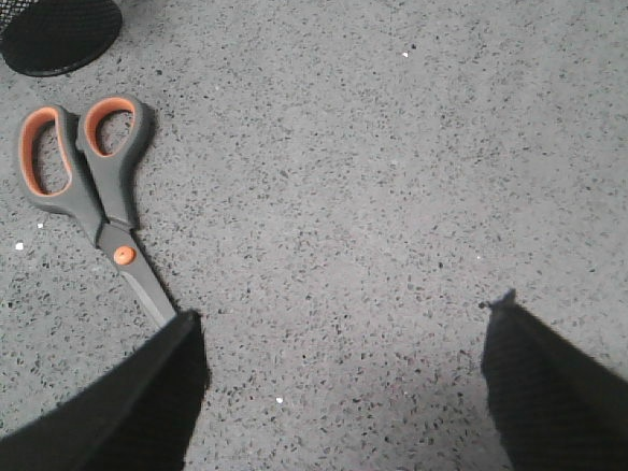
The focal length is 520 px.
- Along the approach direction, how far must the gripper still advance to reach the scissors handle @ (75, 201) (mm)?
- Approx. 172 mm.
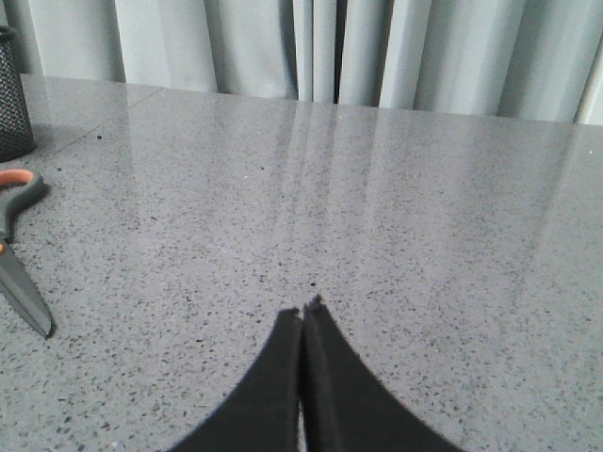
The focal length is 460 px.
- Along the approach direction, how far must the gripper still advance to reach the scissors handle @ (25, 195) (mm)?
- Approx. 207 mm.
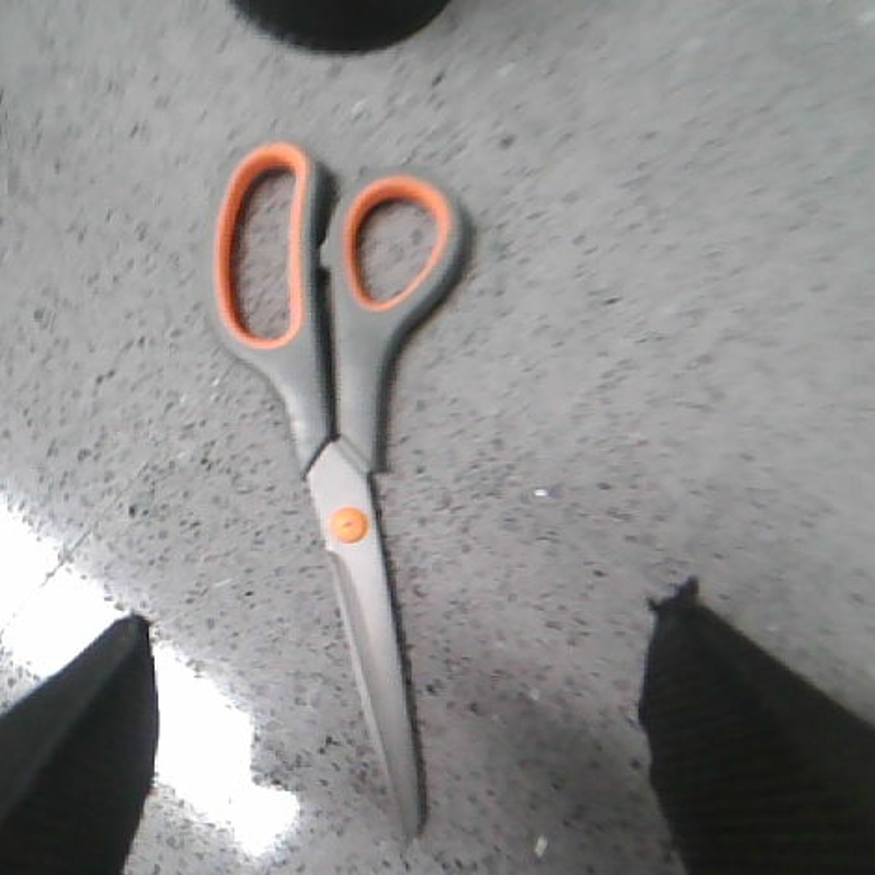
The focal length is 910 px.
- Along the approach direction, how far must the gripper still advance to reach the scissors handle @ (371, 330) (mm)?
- Approx. 155 mm.
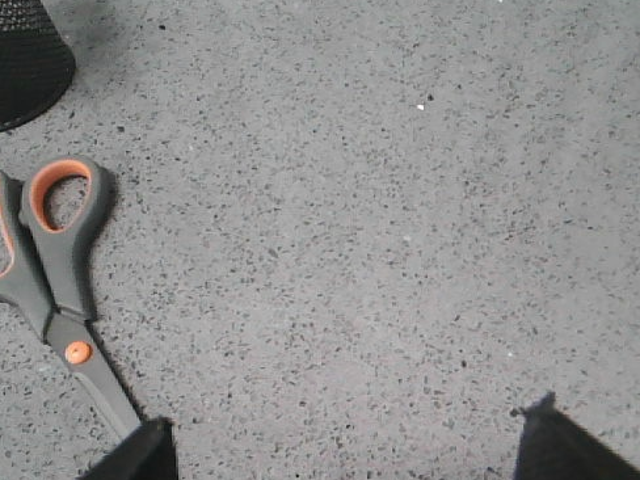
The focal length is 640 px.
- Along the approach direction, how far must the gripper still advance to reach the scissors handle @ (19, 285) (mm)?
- Approx. 172 mm.
